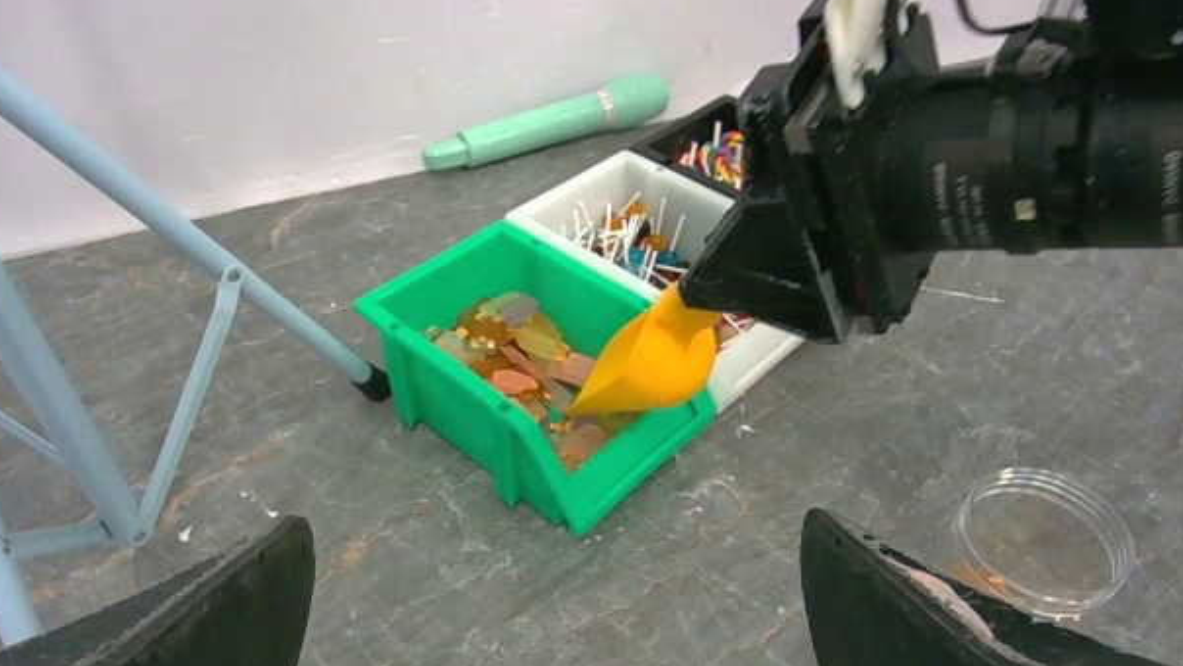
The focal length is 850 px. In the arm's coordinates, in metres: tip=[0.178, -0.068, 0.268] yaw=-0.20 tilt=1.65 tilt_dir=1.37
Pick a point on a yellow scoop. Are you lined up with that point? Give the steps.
Yellow scoop: at (651, 373)
Spot straight below the gripper: below the picture
Error right in the picture ≈ 0.044 m
Error up in the picture ≈ 0.209 m
Picture right, in the arm's axes = (cos(yaw), sin(yaw)) = (cos(-0.20), sin(-0.20)) = (0.980, -0.199)
Picture up, in the arm's axes = (-sin(yaw), cos(yaw)) = (0.199, 0.980)
Move = error right * picture right + error up * picture up = 0.044 * (0.980, -0.199) + 0.209 * (0.199, 0.980) = (0.085, 0.196) m
New position = tip + move = (0.178, -0.068) + (0.085, 0.196) = (0.263, 0.128) m
Length of the move = sqrt(0.085^2 + 0.196^2) = 0.214 m
Lined up (within 0.02 m)? 0.214 >= 0.02, so no
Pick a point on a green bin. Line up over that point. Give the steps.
Green bin: at (500, 261)
Spot straight below the gripper: below the picture
Error right in the picture ≈ -0.037 m
Error up in the picture ≈ 0.362 m
Picture right, in the arm's axes = (cos(yaw), sin(yaw)) = (cos(-0.20), sin(-0.20)) = (0.980, -0.199)
Picture up, in the arm's axes = (-sin(yaw), cos(yaw)) = (0.199, 0.980)
Move = error right * picture right + error up * picture up = -0.037 * (0.980, -0.199) + 0.362 * (0.199, 0.980) = (0.036, 0.362) m
New position = tip + move = (0.178, -0.068) + (0.036, 0.362) = (0.214, 0.294) m
Length of the move = sqrt(0.036^2 + 0.362^2) = 0.364 m
Lined up before moving (within 0.02 m)? 0.364 >= 0.02, so no
